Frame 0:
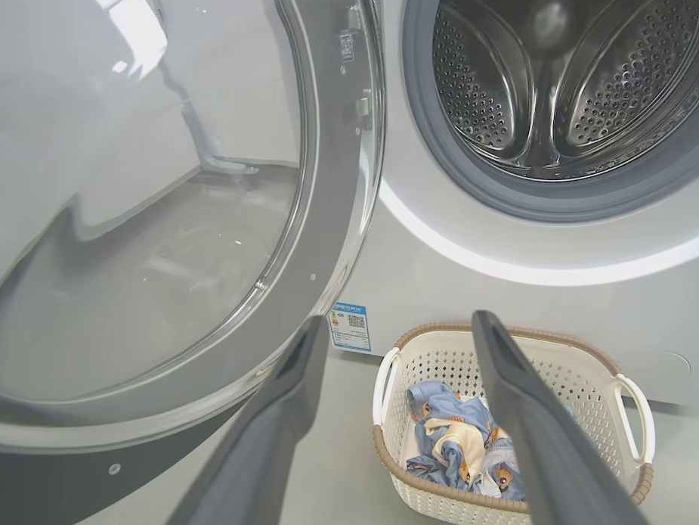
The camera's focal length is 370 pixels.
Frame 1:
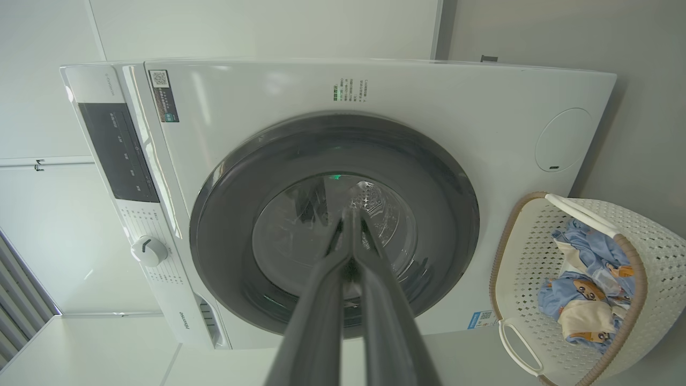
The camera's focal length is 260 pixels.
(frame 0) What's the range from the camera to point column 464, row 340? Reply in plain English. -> Relative to the camera, point column 464, row 340 sits at a depth of 0.504 m.
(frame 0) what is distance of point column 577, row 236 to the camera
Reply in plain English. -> The camera's distance to point column 577, row 236 comes out to 0.410 m.
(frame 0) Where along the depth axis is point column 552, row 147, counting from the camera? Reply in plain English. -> The image puts point column 552, row 147 at a depth of 0.665 m.
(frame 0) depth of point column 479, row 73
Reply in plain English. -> The distance between the lens and point column 479, row 73 is 0.643 m.
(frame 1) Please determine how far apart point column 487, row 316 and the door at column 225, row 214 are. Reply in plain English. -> Point column 487, row 316 and the door at column 225, row 214 are 0.613 m apart.
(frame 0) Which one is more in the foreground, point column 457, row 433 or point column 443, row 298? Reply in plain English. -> Measured from the camera, the closer of point column 457, row 433 and point column 443, row 298 is point column 457, row 433.
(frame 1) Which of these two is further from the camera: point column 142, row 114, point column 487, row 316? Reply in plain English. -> Given point column 142, row 114 and point column 487, row 316, the farther one from the lens is point column 487, row 316.
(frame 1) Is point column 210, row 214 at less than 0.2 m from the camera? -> no
